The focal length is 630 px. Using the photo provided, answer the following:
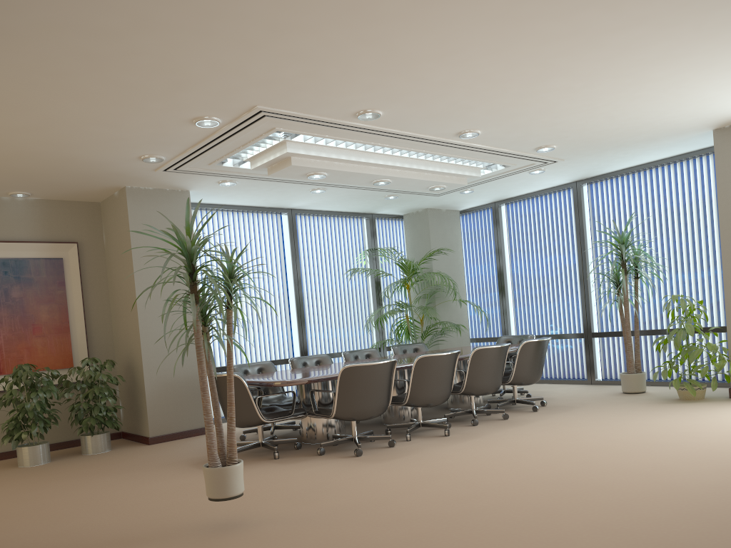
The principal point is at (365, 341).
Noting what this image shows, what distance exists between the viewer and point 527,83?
5.12 meters

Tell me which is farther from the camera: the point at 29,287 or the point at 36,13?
the point at 29,287

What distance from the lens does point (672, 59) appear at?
16.0ft

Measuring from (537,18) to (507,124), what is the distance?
2.24 m

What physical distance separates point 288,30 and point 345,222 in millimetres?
6575

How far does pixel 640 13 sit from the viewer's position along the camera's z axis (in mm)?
4044

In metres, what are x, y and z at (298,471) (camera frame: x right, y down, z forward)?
(-0.58, 1.11, 5.37)

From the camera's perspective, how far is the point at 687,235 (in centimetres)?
834

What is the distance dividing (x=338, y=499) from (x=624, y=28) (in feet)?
12.3

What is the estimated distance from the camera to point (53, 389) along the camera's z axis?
22.0 ft

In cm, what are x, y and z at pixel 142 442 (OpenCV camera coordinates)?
(-268, 121, 755)

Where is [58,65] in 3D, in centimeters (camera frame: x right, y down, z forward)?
(-198, -178, 407)

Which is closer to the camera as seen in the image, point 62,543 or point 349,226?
point 62,543

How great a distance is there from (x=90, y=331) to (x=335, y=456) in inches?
156

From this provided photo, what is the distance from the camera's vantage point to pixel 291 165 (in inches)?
249

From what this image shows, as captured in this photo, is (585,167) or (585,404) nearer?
(585,404)

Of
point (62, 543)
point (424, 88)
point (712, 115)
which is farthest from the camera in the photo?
point (712, 115)

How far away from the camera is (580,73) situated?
16.5 ft

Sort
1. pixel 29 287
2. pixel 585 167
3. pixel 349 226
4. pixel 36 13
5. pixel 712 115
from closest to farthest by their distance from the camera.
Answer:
pixel 36 13 < pixel 712 115 < pixel 29 287 < pixel 585 167 < pixel 349 226

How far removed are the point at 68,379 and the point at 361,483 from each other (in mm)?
4668

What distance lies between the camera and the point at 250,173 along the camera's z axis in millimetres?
7226

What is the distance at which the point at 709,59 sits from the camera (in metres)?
4.95

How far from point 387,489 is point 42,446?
167 inches
